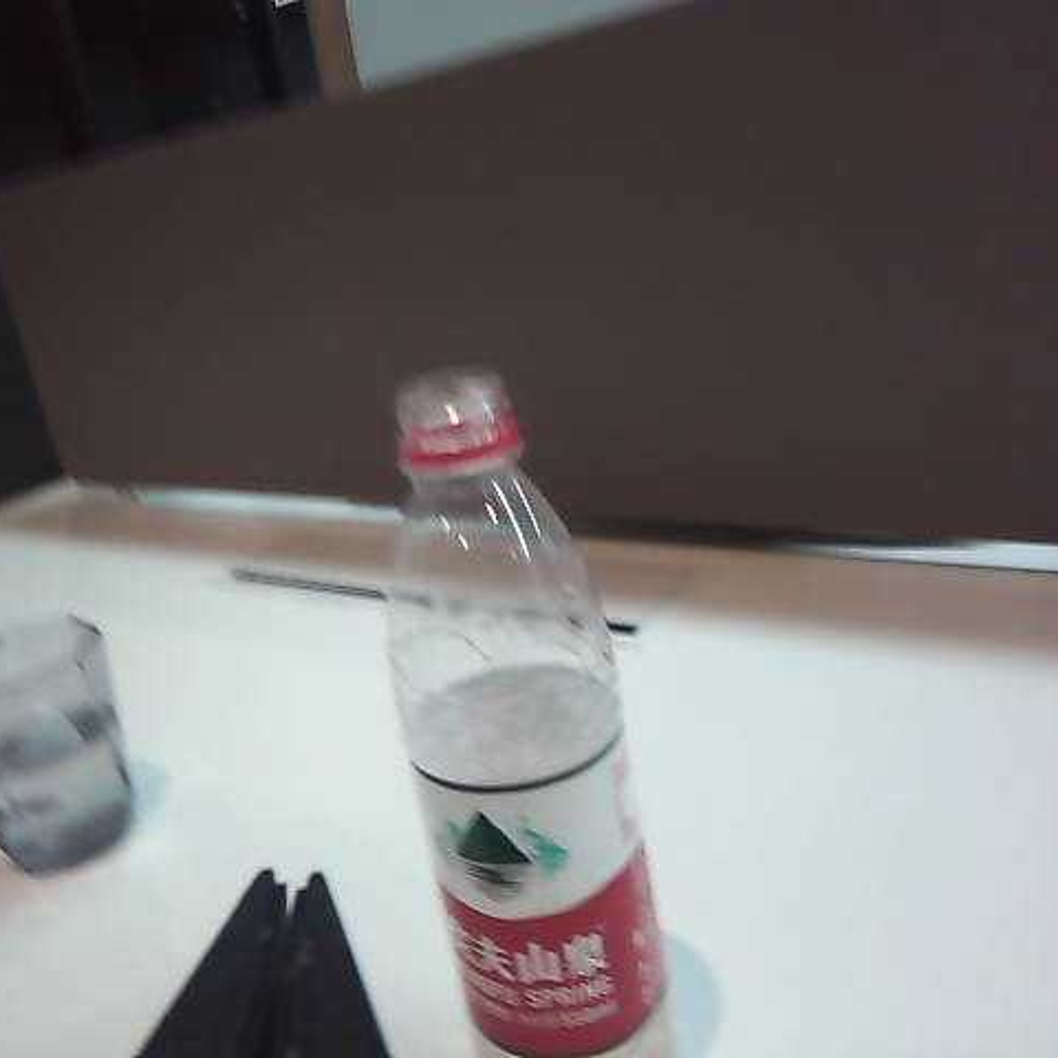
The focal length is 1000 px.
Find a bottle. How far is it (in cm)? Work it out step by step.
Location: (497, 627)
Endpoints: (405, 734), (618, 699)
Size in the image = √((618 − 405)² + (734 − 699)²) = 216 px
Physical size ≈ 5.8 cm
Depth = focal length × physical size ÷ size in the image = 1000 × 5.8 ÷ 216 = 26.9 cm
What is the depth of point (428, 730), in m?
0.267
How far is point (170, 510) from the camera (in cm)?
108.1
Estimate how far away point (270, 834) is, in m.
0.485
